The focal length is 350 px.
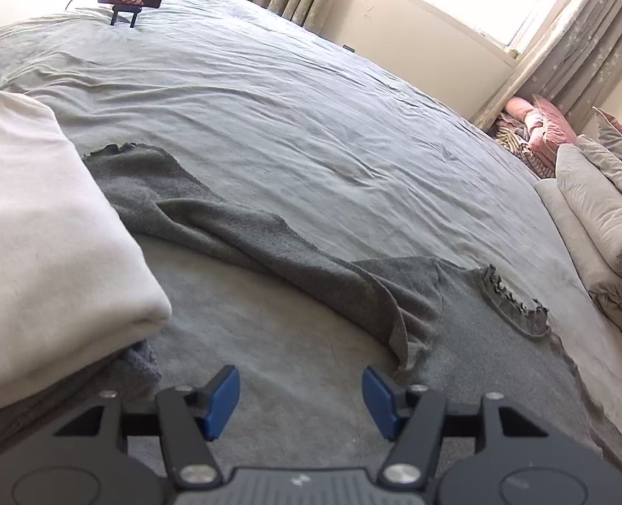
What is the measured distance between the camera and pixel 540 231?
726mm

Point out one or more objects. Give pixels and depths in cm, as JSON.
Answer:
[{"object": "folded cream garment", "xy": [24, 241], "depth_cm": 11.4}]

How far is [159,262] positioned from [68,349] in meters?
0.11

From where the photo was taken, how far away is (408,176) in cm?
52.4

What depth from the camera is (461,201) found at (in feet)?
1.81

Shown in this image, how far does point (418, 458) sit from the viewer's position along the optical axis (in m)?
0.06

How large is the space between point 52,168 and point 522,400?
0.43 metres

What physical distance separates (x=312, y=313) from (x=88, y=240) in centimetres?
16.4

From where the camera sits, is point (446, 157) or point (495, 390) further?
point (446, 157)

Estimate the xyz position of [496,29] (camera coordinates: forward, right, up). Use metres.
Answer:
(1.822, 1.299, 1.610)

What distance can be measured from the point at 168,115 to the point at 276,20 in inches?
44.02

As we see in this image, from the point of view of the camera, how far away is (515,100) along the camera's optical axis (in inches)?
69.29

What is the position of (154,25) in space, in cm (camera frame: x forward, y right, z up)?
(65.6, -36.8, 56.7)

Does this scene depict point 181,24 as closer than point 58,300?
No

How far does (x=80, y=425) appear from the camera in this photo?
71 millimetres

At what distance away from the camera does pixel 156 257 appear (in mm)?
222

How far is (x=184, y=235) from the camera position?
0.764 feet

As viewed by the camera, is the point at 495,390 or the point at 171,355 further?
the point at 495,390
